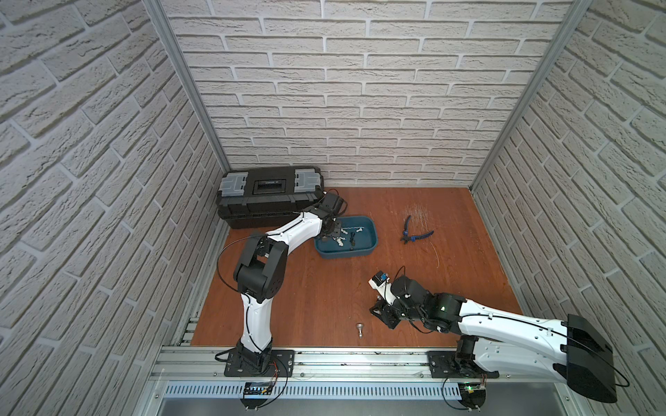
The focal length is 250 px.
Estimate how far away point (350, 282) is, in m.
0.92
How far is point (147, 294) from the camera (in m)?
0.71
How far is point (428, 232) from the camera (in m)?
1.06
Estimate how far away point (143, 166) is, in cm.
68.6
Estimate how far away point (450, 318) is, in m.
0.56
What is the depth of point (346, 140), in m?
1.08
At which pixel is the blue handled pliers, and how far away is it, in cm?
(406, 238), 103.2 cm
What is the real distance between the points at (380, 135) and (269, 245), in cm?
71.2
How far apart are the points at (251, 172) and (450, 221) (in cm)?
87.6
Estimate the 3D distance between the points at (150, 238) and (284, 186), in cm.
45.1
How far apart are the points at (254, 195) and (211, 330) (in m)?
0.48
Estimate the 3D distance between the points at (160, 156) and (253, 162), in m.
0.43
